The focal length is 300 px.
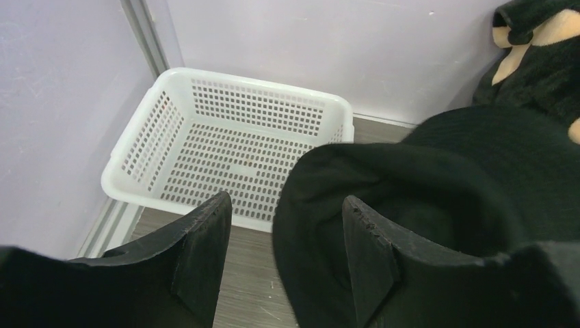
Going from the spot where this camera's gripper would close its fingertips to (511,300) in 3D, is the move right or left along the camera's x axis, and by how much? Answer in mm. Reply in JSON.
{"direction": "right", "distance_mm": 33}

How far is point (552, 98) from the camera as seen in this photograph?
1.296 ft

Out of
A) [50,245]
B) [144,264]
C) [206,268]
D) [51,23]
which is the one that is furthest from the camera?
[50,245]

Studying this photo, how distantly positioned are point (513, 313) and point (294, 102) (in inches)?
20.44

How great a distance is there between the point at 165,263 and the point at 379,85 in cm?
58.4

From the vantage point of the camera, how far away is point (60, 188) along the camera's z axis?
0.442 metres

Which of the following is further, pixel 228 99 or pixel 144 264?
pixel 228 99

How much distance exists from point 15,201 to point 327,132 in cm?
47.3

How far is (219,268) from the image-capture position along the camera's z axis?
12.2 centimetres

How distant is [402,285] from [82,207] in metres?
0.567

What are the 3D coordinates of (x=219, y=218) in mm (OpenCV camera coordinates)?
(-29, 21, 121)

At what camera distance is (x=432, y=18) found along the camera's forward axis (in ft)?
1.507

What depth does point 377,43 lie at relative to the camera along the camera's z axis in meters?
0.512

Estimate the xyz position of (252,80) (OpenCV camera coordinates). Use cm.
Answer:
(-6.8, -15.3, 53.1)

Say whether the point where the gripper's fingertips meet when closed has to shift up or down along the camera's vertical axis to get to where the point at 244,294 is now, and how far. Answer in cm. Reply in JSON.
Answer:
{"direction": "down", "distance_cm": 18.0}

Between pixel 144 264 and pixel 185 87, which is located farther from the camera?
pixel 185 87

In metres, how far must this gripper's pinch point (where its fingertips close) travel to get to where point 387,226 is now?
0.062

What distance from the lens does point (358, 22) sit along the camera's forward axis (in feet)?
1.595

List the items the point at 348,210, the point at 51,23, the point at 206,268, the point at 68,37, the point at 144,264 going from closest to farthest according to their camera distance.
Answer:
the point at 144,264
the point at 206,268
the point at 348,210
the point at 51,23
the point at 68,37

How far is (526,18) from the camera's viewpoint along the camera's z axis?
399mm

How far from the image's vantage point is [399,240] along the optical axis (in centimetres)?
8.6

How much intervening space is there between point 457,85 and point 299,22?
31.9 centimetres

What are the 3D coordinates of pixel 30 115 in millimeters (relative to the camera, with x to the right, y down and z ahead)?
(-332, -64, 374)

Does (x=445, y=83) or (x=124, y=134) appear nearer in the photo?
(x=124, y=134)

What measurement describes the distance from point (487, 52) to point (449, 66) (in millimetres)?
58

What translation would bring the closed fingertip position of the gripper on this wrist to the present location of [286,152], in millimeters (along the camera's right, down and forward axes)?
(-5, -45, 427)

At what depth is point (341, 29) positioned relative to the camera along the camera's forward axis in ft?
1.646
